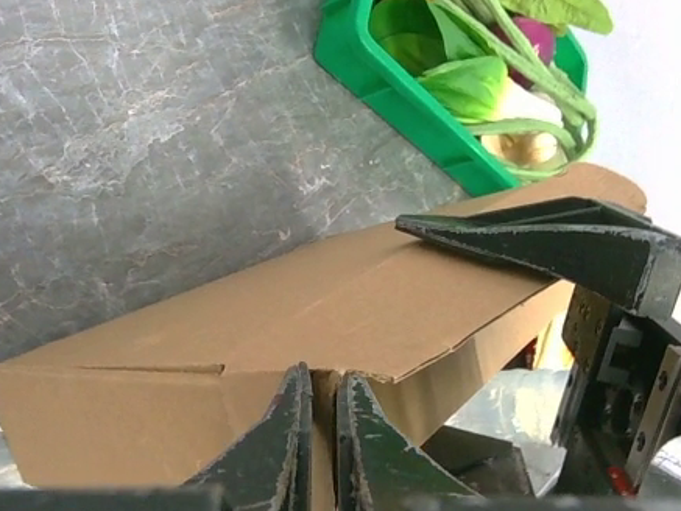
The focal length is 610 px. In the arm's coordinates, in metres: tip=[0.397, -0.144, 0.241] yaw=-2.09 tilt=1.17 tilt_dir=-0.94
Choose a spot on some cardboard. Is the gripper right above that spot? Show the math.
Cardboard: pixel (133, 401)
Where the gripper would land: (247, 377)
Gap right in the picture ≈ -0.006 m
Gap up in the picture ≈ -0.007 m
Picture right, in the arm's axes = (cos(yaw), sin(yaw)) = (cos(-2.09), sin(-2.09)) = (-0.496, -0.868)
Picture up, in the arm's axes = (-sin(yaw), cos(yaw)) = (0.868, -0.496)
Move = gap right × picture right + gap up × picture up = -0.006 × (-0.496, -0.868) + (-0.007) × (0.868, -0.496) = (-0.003, 0.009) m
Goal = tip + move = (0.397, -0.144) + (-0.003, 0.009) = (0.394, -0.135) m
Distance to move = √((-0.003)² + 0.009²) = 0.009 m
Lined up (within 0.02 m)? 0.009 < 0.02, so yes
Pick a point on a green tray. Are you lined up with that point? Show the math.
Green tray: pixel (348, 53)
Where the gripper would land: (247, 377)
Gap right in the picture ≈ 0.204 m
Gap up in the picture ≈ 0.240 m
Picture right, in the arm's axes = (cos(yaw), sin(yaw)) = (cos(-2.09), sin(-2.09)) = (-0.496, -0.868)
Picture up, in the arm's axes = (-sin(yaw), cos(yaw)) = (0.868, -0.496)
Move = gap right × picture right + gap up × picture up = 0.204 × (-0.496, -0.868) + 0.240 × (0.868, -0.496) = (0.107, -0.296) m
Goal = tip + move = (0.397, -0.144) + (0.107, -0.296) = (0.504, -0.440) m
Distance to move = √(0.107² + (-0.296)²) = 0.315 m
Lined up (within 0.02 m)? 0.315 ≥ 0.02, so no
